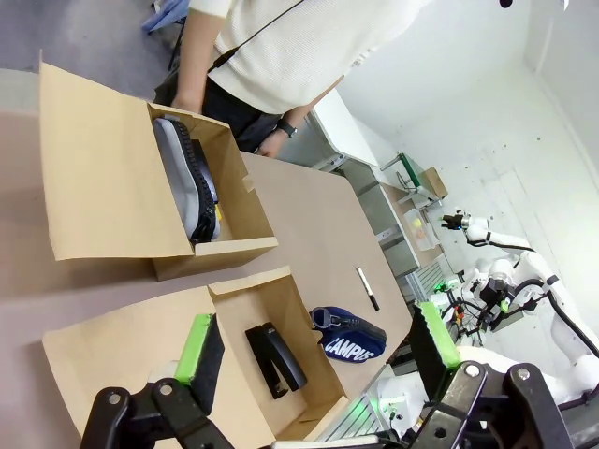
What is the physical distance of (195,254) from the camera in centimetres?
39.1

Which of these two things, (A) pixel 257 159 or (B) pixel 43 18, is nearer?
(A) pixel 257 159

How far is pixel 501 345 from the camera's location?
112.44 inches

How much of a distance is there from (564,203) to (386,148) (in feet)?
6.427

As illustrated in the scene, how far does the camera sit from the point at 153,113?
448 millimetres

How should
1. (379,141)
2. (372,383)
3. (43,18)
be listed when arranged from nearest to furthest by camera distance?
(372,383)
(43,18)
(379,141)

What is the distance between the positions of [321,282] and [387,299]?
354mm

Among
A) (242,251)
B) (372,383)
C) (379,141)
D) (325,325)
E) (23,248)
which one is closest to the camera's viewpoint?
(23,248)

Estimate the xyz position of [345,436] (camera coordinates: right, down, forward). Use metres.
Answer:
(0.123, 0.548, 0.779)

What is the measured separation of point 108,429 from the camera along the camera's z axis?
0.226 ft

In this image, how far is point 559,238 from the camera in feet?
8.562

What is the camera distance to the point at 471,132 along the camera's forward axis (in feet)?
10.156

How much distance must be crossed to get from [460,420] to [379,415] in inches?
40.11

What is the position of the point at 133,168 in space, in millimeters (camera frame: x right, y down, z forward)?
(-190, -69, 353)

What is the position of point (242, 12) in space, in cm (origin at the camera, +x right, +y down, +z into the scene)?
(-11.8, -45.4, 60.5)

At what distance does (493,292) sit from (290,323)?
0.662 metres

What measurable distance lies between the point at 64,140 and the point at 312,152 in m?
2.151

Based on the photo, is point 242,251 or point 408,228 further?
point 408,228

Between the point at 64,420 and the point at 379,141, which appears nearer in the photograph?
the point at 64,420

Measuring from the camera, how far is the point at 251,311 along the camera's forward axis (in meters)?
0.545

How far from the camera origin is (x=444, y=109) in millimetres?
3243

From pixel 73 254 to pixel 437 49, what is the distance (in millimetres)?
2846

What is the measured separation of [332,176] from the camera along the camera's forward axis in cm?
113.8
